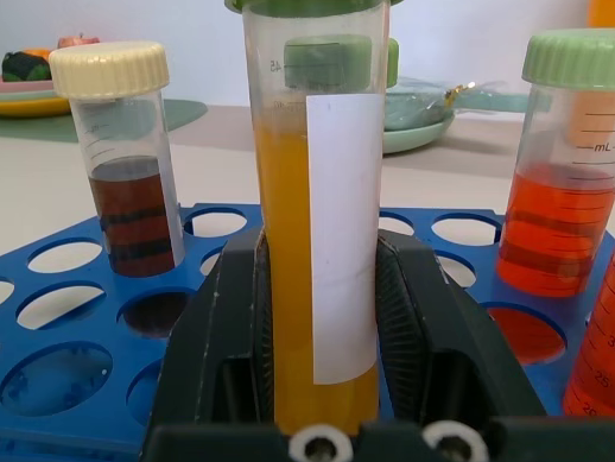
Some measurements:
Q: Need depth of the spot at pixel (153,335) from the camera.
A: 14.3 cm
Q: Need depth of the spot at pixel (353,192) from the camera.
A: 8.3 cm
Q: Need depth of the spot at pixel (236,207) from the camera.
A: 19.8 cm
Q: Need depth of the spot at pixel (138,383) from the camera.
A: 12.1 cm
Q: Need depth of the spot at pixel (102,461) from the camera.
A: 9.9 cm
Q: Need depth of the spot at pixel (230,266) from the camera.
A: 8.3 cm
